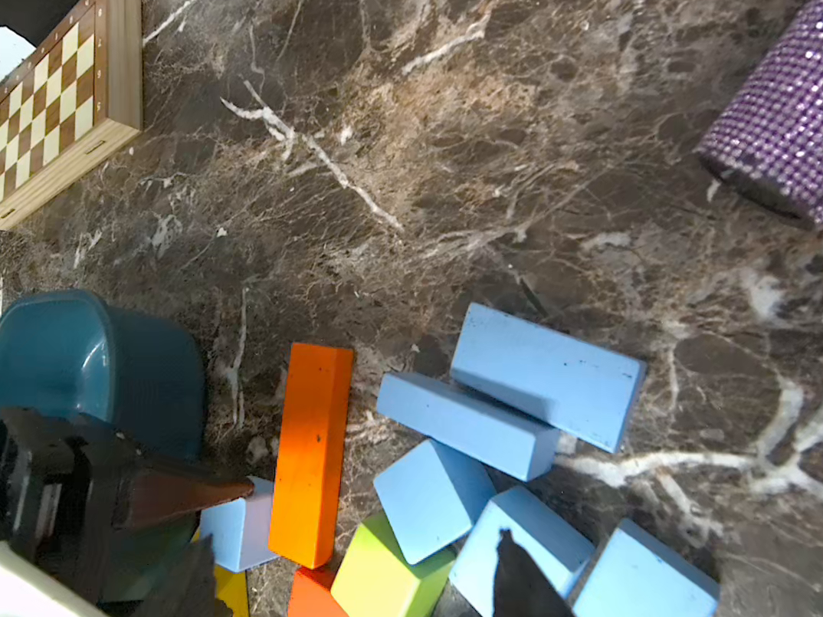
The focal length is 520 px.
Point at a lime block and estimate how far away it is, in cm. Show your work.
Location: (388, 585)
Edges: (342, 562), (433, 609)
Size in the image = √((433 − 342)² + (609 − 562)²) = 102 px
True size ≈ 3.7 cm
Distance = focal length × true size ÷ size in the image = 520 × 3.7 ÷ 102 = 18.9 cm
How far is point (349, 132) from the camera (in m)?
0.268
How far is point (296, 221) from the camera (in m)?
0.280
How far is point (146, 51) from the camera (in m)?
0.408
